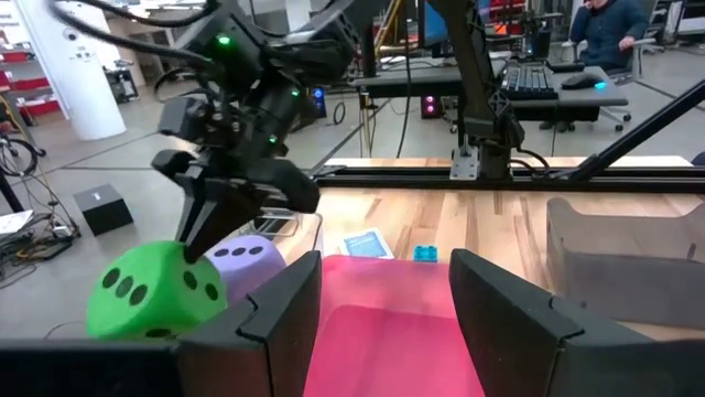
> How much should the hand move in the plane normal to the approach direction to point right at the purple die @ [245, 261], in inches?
left 5.4in, down 5.7in
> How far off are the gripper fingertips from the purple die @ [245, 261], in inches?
12.8in
